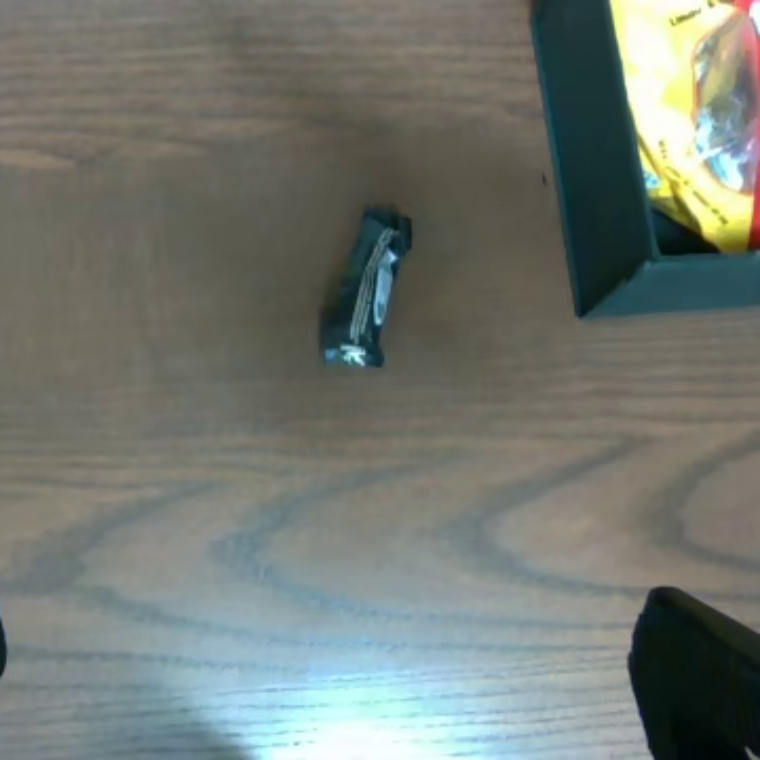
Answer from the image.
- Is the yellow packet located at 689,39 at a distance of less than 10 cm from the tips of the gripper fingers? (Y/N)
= N
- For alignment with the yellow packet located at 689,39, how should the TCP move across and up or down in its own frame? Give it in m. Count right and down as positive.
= (0.173, -0.076)
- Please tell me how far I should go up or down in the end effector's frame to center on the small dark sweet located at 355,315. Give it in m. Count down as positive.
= 0.046
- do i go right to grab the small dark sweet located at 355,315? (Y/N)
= Y
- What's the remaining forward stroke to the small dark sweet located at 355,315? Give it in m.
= 0.242
